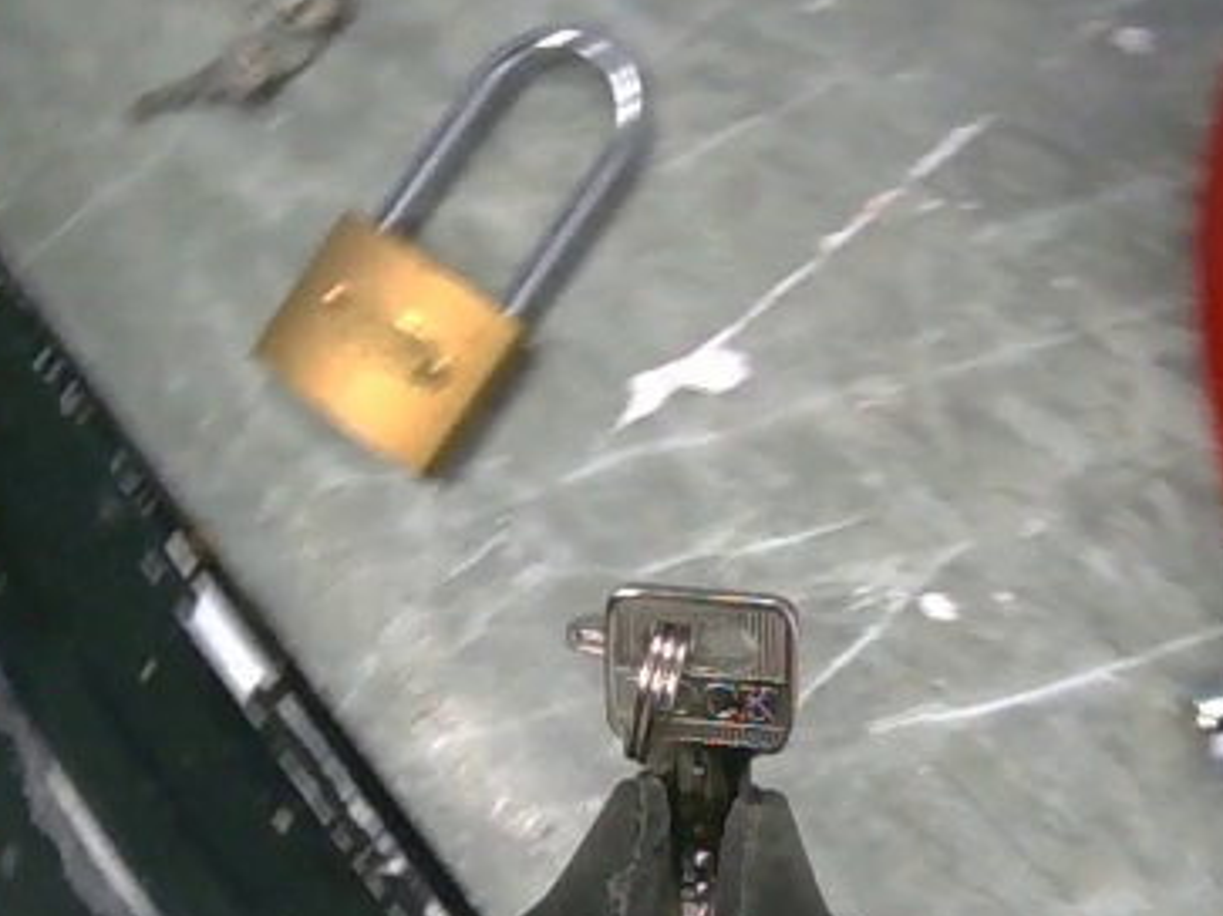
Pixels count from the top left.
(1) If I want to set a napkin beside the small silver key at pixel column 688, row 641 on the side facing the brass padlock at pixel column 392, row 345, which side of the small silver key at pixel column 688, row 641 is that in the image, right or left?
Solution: left
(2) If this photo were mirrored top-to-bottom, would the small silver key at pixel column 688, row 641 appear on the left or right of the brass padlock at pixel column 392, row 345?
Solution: right
